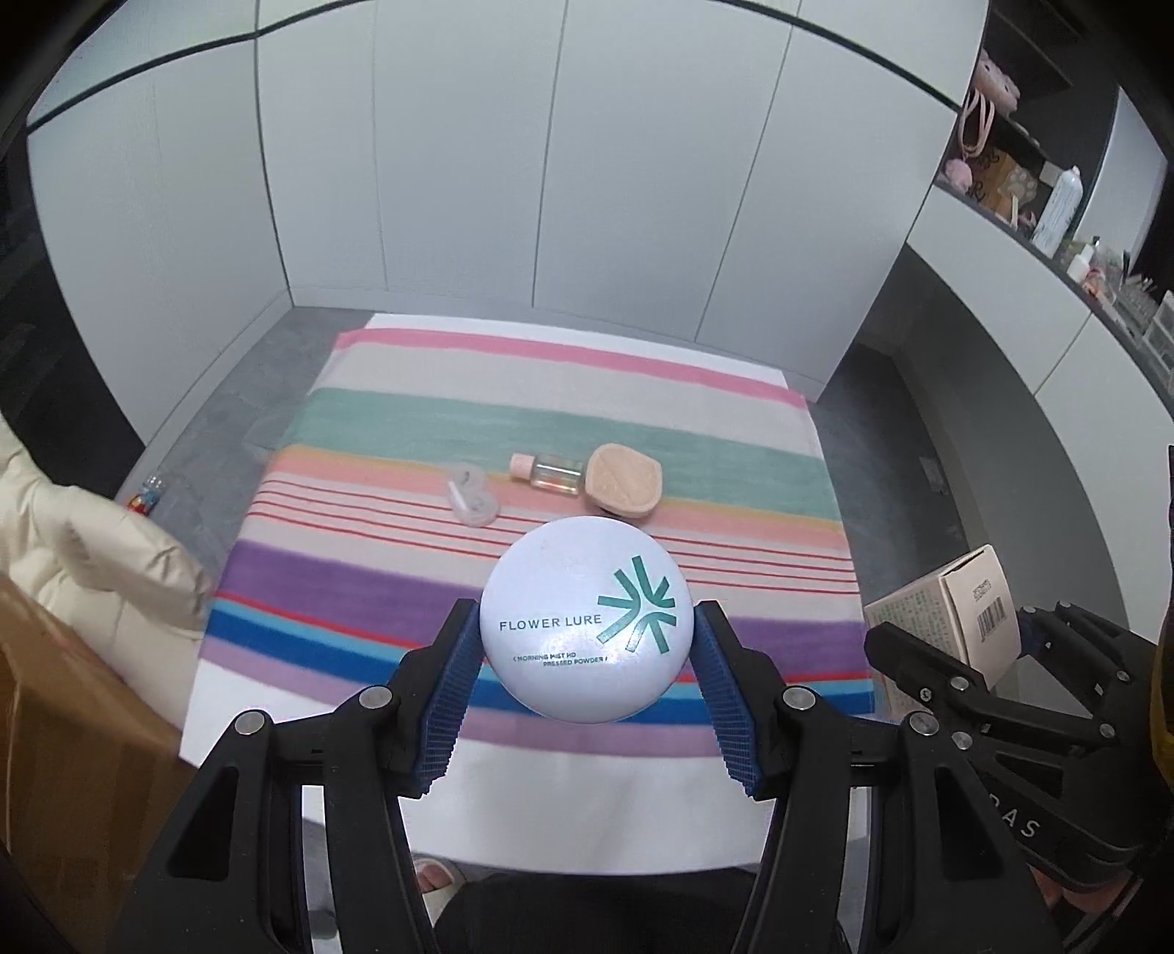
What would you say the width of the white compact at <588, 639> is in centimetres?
5.5 cm
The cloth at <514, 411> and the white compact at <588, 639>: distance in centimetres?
36.0 cm
